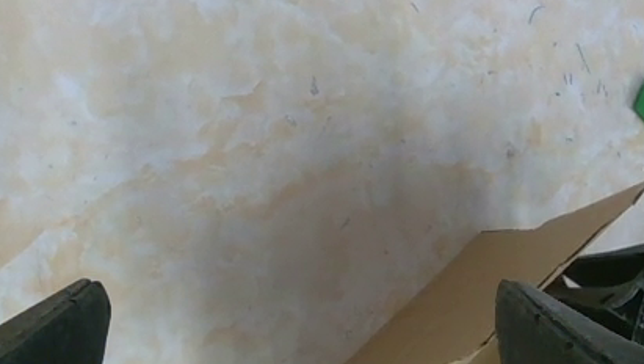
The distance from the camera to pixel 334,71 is 400mm.
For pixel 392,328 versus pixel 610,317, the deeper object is pixel 392,328.
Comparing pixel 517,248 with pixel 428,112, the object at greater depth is pixel 428,112.
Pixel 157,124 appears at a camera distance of 347mm.
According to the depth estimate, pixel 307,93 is 391mm from the camera.
